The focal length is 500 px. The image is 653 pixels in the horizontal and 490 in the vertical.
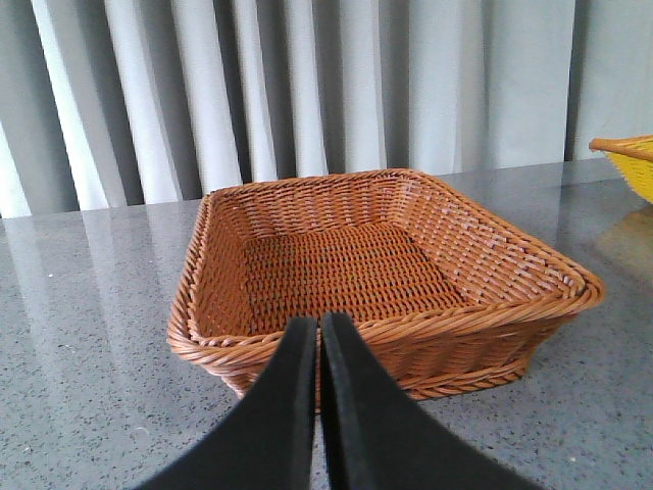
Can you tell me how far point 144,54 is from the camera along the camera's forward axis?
0.69m

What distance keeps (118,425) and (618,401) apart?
289 mm

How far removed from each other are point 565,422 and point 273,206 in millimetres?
357

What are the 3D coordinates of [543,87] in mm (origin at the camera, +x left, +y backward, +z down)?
(-330, -768, -205)

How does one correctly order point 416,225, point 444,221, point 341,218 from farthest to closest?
point 341,218 → point 416,225 → point 444,221

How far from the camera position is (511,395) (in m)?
0.30

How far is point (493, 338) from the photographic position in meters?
0.27

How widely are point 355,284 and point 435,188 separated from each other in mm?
140

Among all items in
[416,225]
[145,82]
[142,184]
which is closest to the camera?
[416,225]

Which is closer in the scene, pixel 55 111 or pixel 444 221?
pixel 444 221

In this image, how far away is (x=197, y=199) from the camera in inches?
31.61

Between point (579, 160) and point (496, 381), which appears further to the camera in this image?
point (579, 160)

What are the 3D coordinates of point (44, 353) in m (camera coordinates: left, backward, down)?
(0.211, -0.377, 0.098)

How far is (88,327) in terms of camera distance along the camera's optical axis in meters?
0.41

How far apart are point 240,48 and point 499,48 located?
379 millimetres

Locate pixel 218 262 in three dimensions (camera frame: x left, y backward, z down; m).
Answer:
(0.085, -0.395, 0.032)

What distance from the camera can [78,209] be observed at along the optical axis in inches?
30.69

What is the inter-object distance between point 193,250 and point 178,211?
35.1 centimetres

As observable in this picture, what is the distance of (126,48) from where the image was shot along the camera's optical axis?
686 mm

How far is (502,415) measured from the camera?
281 millimetres

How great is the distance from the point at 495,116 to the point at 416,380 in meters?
0.61

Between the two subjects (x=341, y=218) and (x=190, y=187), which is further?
(x=190, y=187)

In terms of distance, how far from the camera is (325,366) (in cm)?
9.7
